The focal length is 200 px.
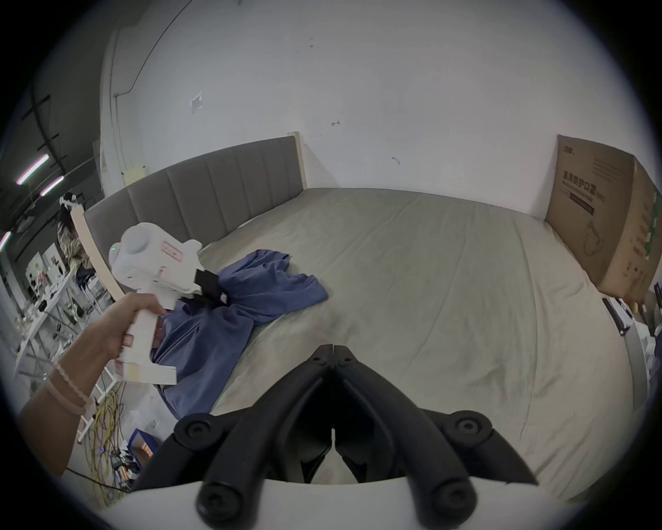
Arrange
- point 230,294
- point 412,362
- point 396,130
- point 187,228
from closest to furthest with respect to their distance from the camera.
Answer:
point 412,362
point 230,294
point 187,228
point 396,130

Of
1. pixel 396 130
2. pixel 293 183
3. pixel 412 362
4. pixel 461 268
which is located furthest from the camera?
pixel 293 183

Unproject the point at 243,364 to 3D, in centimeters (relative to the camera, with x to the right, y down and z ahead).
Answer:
(-14.4, 16.3, 27.7)

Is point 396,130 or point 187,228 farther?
point 396,130

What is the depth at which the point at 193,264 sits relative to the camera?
239 millimetres

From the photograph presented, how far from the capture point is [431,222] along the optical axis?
61.5 cm

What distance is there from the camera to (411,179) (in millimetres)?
926

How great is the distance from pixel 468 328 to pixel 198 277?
45.0 cm

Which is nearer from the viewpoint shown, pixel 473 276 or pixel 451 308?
pixel 451 308

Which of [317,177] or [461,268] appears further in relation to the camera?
[317,177]

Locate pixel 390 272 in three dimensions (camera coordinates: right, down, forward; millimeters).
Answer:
(134, 16, 427)

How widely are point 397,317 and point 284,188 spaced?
94.0cm

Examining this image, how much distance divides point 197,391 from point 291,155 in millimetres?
1147

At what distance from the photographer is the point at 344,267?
0.462 metres

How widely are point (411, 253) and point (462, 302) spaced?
0.191 metres

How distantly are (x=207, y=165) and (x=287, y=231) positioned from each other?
0.423 m

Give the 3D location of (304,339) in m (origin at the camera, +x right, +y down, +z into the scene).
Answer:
(-0.044, 0.124, 0.314)

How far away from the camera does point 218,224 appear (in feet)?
2.323

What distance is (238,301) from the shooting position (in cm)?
36.2

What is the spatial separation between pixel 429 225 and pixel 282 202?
76.8cm

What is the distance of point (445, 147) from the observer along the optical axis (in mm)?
743

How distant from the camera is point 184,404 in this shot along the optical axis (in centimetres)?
19.5

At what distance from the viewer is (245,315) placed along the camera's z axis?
1.126ft
